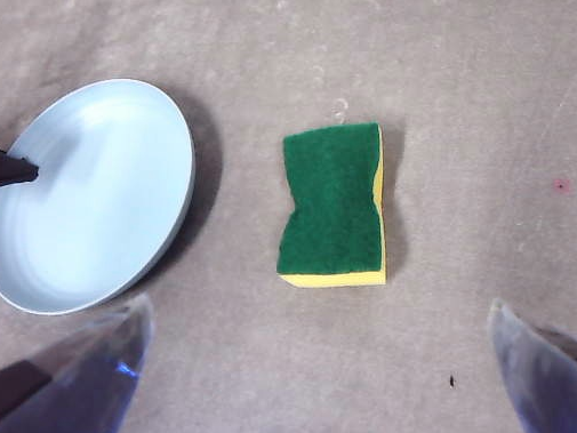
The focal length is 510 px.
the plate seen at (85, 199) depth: 441mm.
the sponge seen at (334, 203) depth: 317mm.
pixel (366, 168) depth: 323mm.
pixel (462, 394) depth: 283mm.
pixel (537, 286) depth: 286mm.
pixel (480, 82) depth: 342mm.
